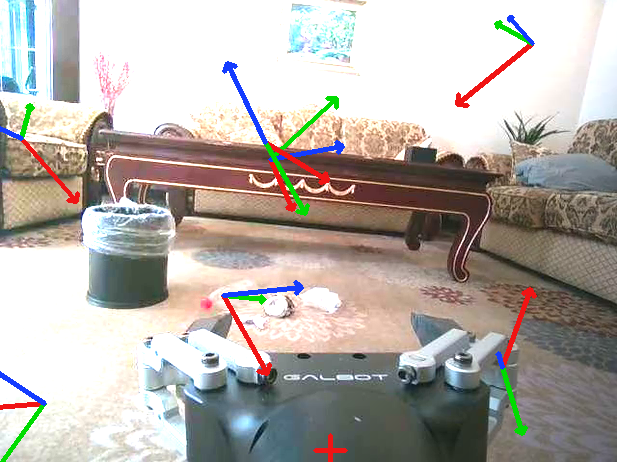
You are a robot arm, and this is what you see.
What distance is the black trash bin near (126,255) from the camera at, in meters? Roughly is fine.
Roughly 1.0 m
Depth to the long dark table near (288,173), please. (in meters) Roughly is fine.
Roughly 1.6 m
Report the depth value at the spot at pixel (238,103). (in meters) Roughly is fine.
Roughly 3.3 m
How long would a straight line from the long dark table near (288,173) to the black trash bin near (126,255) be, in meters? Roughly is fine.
Roughly 0.8 m
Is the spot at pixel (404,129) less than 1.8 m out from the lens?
No
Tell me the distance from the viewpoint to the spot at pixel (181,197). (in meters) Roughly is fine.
Roughly 2.3 m
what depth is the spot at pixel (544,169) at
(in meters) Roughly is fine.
Roughly 2.1 m
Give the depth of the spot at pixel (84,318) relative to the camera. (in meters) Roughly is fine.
Roughly 1.0 m
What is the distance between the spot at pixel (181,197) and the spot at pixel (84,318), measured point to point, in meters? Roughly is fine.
Roughly 1.5 m
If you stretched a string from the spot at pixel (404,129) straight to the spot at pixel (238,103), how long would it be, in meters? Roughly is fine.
Roughly 1.5 m
